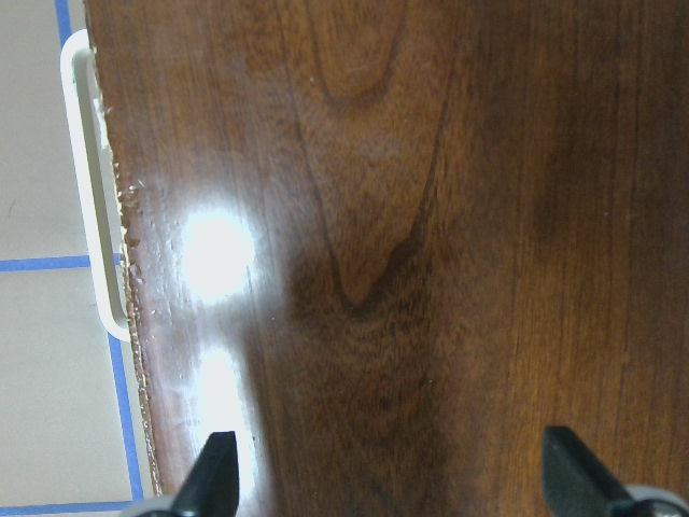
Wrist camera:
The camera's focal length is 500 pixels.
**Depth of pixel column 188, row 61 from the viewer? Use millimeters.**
Somewhere near 204 mm.

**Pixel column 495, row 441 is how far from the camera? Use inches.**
9 in or so.

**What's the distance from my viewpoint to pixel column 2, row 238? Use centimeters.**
Its depth is about 43 cm.

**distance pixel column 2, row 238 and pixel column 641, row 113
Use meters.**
roughly 0.48 m

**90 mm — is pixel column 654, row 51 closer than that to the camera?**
No

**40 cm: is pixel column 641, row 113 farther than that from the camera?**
No

